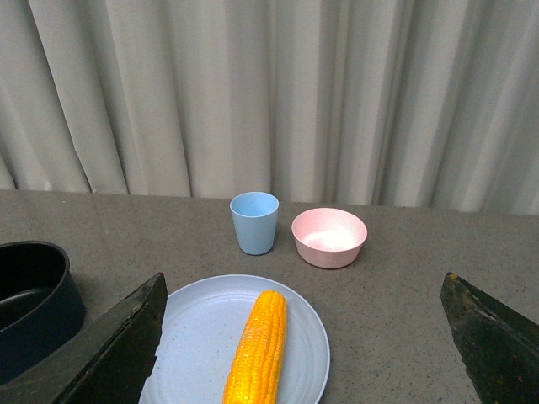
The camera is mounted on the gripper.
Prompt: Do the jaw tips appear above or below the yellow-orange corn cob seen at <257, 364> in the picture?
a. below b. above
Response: b.

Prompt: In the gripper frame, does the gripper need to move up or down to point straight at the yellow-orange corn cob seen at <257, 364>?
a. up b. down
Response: b.

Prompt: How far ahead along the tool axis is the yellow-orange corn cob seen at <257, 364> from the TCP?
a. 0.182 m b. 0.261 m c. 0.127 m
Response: c.

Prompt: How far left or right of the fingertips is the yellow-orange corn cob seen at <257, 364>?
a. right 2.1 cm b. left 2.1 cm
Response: b.

